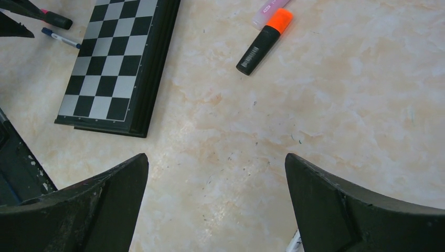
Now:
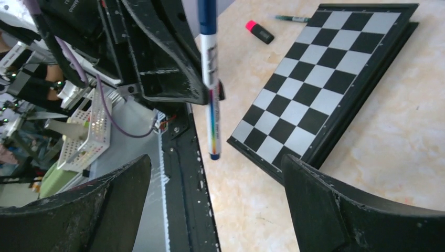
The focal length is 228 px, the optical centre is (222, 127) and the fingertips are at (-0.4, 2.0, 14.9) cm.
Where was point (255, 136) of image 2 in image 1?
[83, 103]
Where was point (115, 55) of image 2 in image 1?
out of view
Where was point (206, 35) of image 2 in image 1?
out of view
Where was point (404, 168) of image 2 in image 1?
[209, 75]
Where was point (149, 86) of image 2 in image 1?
out of view
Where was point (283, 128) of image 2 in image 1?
[107, 83]
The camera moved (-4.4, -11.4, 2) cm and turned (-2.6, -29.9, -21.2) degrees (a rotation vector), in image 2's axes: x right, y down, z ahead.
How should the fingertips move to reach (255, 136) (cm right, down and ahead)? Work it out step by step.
Match in image 1: (83, 103)
Lens distortion: small
Corrected for the turn = (83, 103) rotated by (2.6, 29.9, 21.2) degrees = (230, 74)
Parallax in y = 74 − 136 = -62 px
Pixels from centre = 74 − 127 = -53 px
Depth = (focal length × move down − pixels from centre × move ahead) ÷ parallax = (228 × (-11.4) − (-53) × 2) ÷ (-62) = (-2599.2 − (-106)) ÷ (-62) = -2493.2 ÷ (-62) = 40.2 cm
Right of the camera = (x − centre x) × depth ÷ focal length = (255 − 222) × 40.2 ÷ 228 = 5.8 cm
Down from the camera = (y − centre y) × depth ÷ focal length = (136 − 127) × 40.2 ÷ 228 = 1.6 cm
From the fingertips = (right, down, depth) − fingertips = (5.8, 1.6, 40.2) − (-0.4, 2.0, 14.9) = (6.2, -0.4, 25.3) cm
Between the fingers? no
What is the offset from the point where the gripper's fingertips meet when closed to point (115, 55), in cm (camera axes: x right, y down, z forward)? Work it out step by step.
Match in image 1: out of view, so can't triangulate
Depth by eye ≈ 19.7 cm
Right of the camera ≈ -9.4 cm
Down from the camera ≈ -6.3 cm
From the fingertips = (right, down, depth) − fingertips = (-9.4, -6.3, 19.7) − (-0.4, 2.0, 14.9) = (-9.0, -8.3, 4.8) cm
Between the fingers? no
